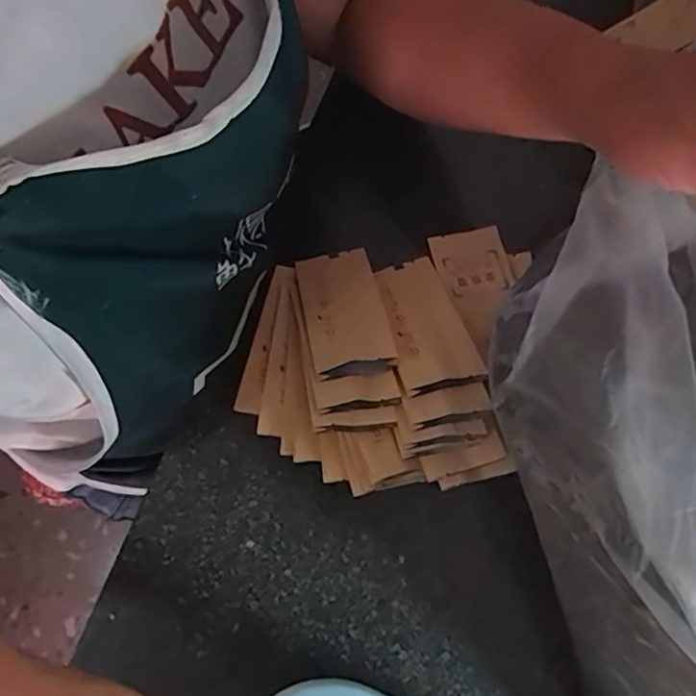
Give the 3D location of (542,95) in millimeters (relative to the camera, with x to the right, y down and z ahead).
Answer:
(90, -117, 260)

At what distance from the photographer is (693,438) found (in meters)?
0.23

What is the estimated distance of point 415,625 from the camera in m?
0.35

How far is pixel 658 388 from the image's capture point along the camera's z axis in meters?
0.24

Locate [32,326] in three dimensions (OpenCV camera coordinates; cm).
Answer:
(-12.5, -0.9, 22.3)

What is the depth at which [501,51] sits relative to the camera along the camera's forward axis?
27.9cm

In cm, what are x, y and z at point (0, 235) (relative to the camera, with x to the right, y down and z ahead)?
(-12.1, -3.9, 19.6)

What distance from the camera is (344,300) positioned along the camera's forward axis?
1.236ft

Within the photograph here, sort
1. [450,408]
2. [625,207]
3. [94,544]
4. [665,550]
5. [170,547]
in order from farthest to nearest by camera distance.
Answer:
1. [94,544]
2. [170,547]
3. [450,408]
4. [625,207]
5. [665,550]

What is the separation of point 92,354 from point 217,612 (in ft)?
0.66

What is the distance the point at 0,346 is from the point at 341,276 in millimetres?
226

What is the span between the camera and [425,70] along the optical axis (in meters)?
0.33

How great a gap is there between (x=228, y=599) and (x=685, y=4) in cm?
51.0

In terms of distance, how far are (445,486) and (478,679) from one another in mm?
117

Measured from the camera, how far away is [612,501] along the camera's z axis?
0.24 m

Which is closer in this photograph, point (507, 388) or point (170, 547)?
point (507, 388)

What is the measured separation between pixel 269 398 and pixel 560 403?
19.0cm

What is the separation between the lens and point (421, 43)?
1.054 ft

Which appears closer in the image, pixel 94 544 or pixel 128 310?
pixel 128 310

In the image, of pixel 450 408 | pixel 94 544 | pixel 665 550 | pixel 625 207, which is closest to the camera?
pixel 665 550

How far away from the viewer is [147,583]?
366 millimetres

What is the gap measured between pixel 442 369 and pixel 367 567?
0.14 meters
